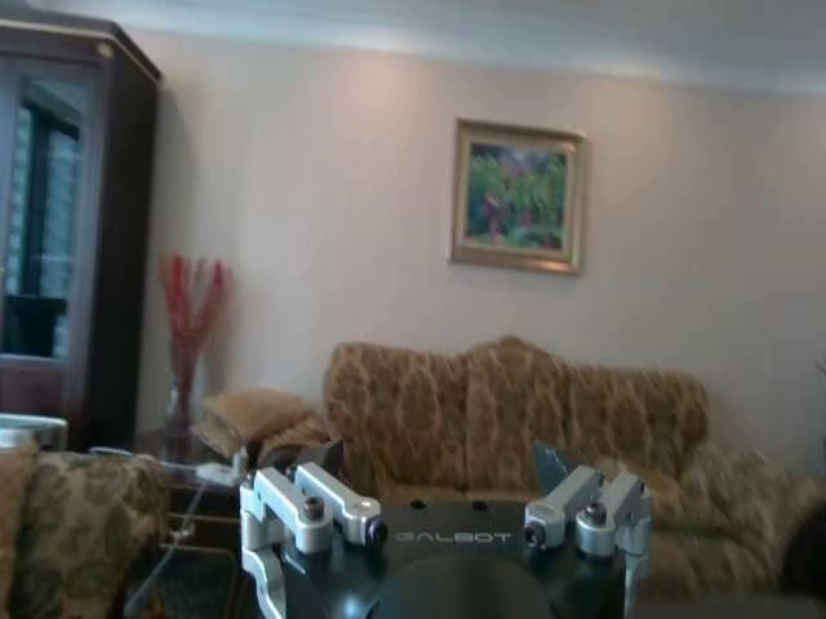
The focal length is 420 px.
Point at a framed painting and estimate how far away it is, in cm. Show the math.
Location: (518, 174)
Edges: (454, 193), (582, 200)
Size in the image = √((582 − 454)² + (200 − 193)²) = 128 px
Physical size ≈ 77.6 cm
Depth = focal length × physical size ÷ size in the image = 420 × 77.6 ÷ 128 = 254.6 cm
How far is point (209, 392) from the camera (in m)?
2.410
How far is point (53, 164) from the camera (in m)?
2.094
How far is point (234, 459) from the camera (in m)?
1.631
